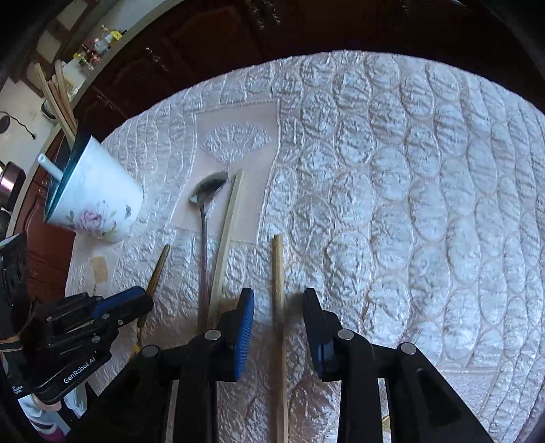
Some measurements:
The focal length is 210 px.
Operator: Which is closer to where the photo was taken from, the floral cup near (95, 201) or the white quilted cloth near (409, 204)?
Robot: The white quilted cloth
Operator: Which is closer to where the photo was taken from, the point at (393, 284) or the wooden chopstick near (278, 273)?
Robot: The point at (393, 284)
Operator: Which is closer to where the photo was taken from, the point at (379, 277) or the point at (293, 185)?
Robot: The point at (379, 277)
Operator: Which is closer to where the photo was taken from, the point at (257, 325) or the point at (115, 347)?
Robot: The point at (257, 325)
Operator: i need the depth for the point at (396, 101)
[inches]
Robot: 4.6 in
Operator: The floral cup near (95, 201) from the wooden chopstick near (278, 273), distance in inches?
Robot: 8.2 in
